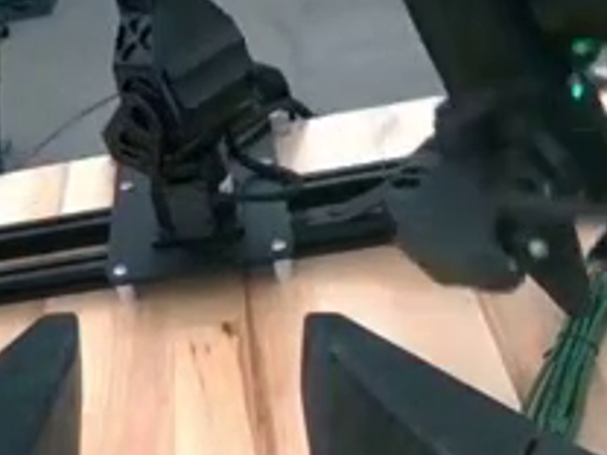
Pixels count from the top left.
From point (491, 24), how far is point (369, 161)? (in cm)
Best guess: 30.2 centimeters.

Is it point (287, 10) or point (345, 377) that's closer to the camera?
Going with point (345, 377).

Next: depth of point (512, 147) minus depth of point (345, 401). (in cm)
Estimated 33.5 centimeters.

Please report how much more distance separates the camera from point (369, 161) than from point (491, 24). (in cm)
Point (369, 161) is 29.9 centimeters farther back.

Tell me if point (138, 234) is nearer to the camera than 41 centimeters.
No

